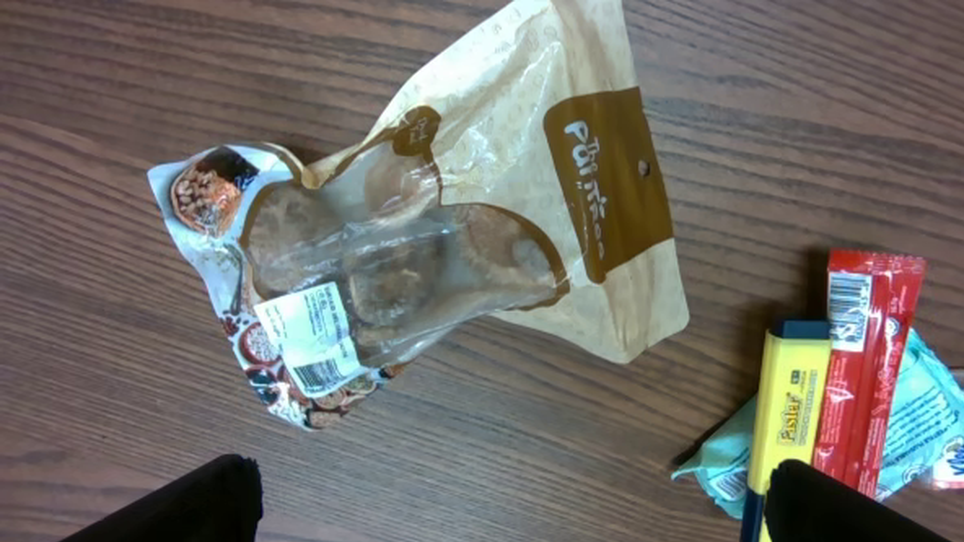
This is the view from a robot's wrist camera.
Looking down the gripper's axis, the fingertips are behind the teal packet @ x=928, y=425 by 0.111 m.
The red packet @ x=873, y=277 is positioned to the gripper's right.
The forward offset of the red packet @ x=873, y=277 from the gripper's fingertips along the tool axis is 0.127 m.
The side offset from the fingertips to the teal packet @ x=928, y=425 works out to 0.177 m right.
